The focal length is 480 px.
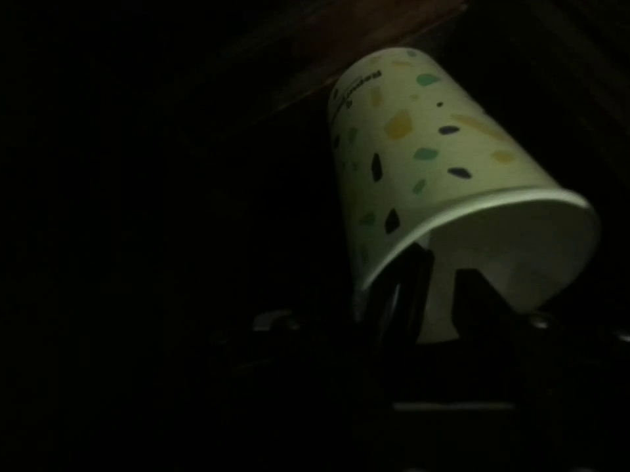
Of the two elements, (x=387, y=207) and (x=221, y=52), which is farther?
(x=221, y=52)

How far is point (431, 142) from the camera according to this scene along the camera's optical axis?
167 millimetres

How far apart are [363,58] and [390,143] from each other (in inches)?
2.55

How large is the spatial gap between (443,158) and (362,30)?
8.9cm

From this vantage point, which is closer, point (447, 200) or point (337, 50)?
point (447, 200)

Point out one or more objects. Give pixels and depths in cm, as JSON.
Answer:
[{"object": "cup", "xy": [424, 138], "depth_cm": 16.9}]

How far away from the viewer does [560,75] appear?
171mm

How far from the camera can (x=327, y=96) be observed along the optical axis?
9.28 inches

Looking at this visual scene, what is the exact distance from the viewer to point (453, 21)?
0.716 ft

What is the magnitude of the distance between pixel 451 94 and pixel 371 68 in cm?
4.1

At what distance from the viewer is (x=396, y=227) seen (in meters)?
0.15

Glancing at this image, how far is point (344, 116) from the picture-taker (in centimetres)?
21.0

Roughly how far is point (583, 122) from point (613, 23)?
34 millimetres

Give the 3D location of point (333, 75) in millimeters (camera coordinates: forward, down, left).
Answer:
(229, -76, -9)

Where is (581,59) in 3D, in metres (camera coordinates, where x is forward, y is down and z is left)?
(0.165, -0.060, -0.090)

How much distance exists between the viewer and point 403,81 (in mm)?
197

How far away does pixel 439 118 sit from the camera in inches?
6.91
